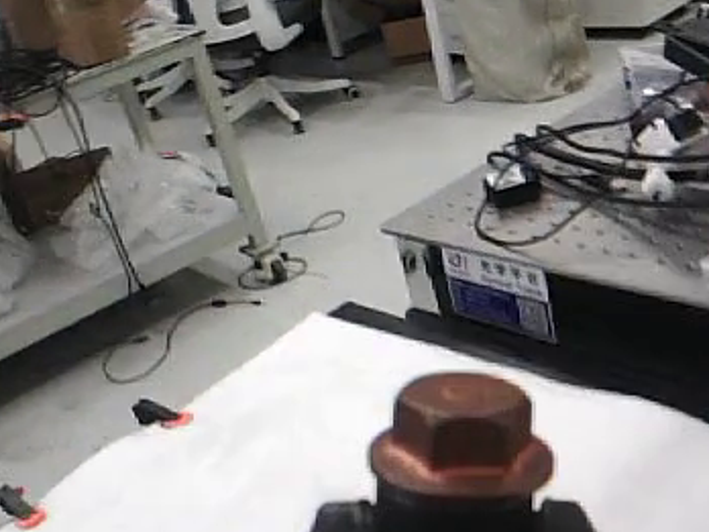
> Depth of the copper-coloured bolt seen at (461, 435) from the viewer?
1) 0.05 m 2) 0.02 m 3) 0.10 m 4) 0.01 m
3
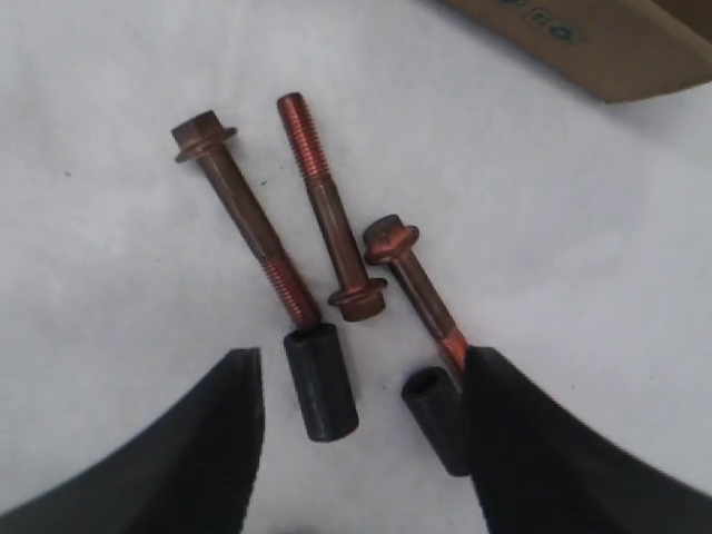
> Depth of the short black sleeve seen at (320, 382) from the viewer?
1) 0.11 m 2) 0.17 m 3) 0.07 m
2
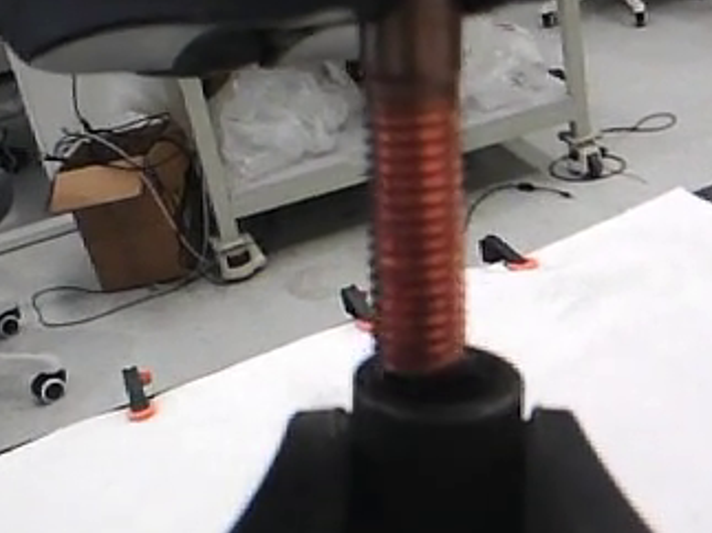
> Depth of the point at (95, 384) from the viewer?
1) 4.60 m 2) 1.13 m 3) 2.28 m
3
